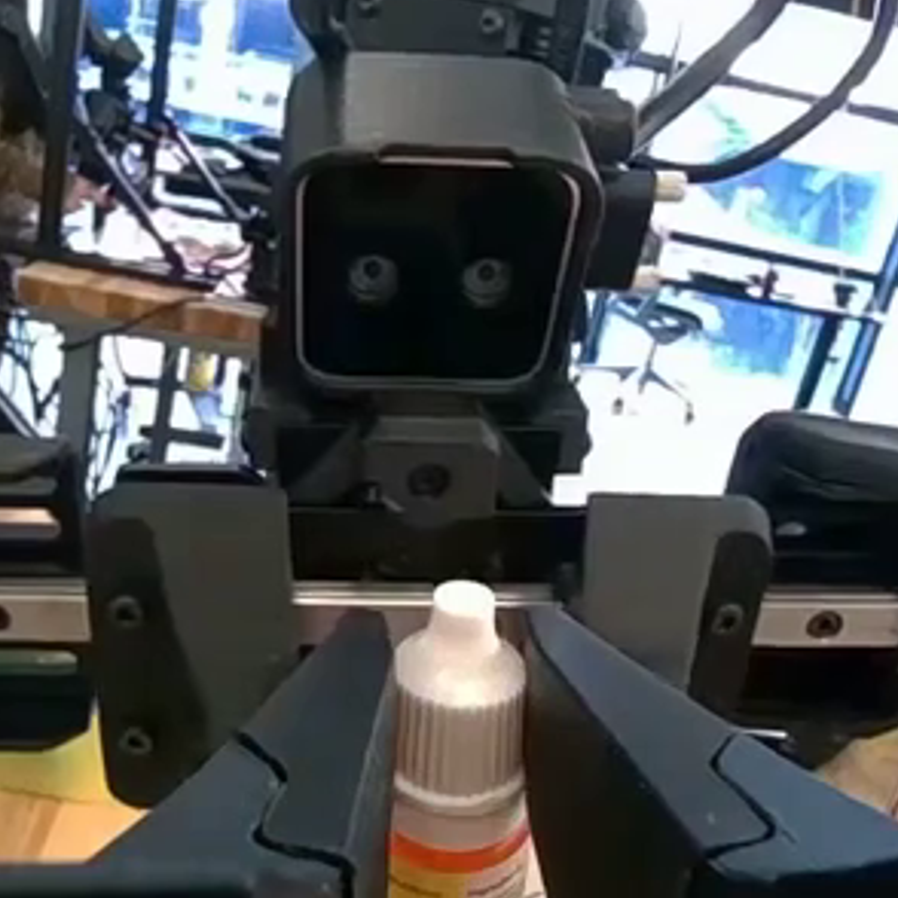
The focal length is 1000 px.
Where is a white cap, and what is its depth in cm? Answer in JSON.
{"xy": [456, 667], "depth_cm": 9.7}
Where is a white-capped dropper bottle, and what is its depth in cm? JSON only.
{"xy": [456, 896], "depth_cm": 10.5}
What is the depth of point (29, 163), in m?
1.594
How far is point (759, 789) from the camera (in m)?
0.066
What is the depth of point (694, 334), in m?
4.375
